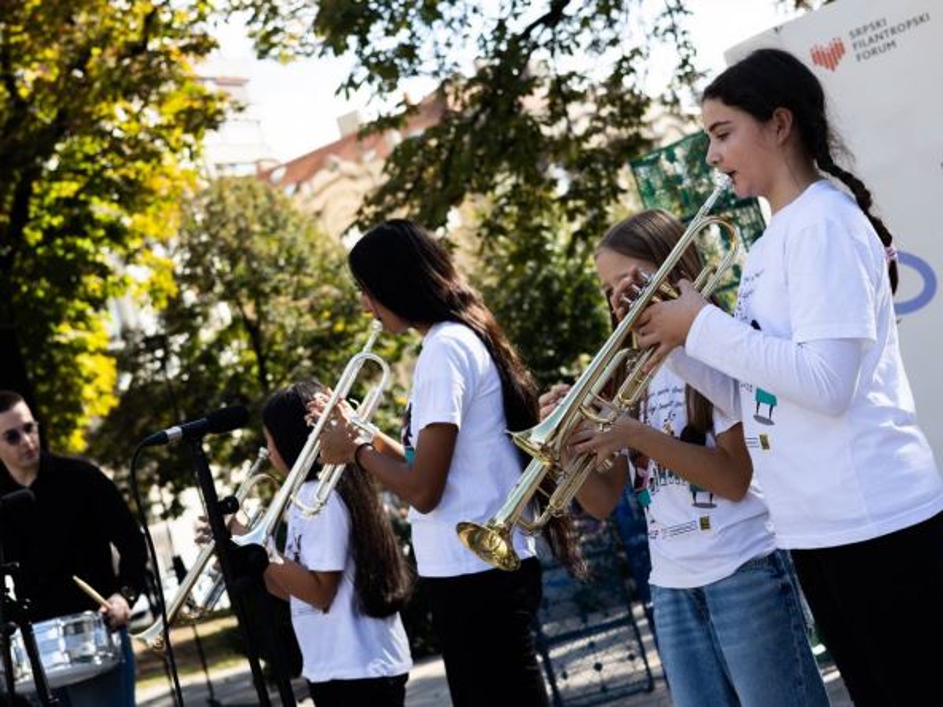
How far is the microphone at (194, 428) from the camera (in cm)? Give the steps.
Edge pixels: (140, 446), (248, 412)
Actual size parallel to the image plane ≈ 30.9 cm
Size in pixels = √((248 - 140)² + (446 - 412)²) = 113 px
Focal length ≈ 1500 px
Depth = focal length × actual size / size in pixels = 1500 × 30.9 / 113 = 410.2 cm
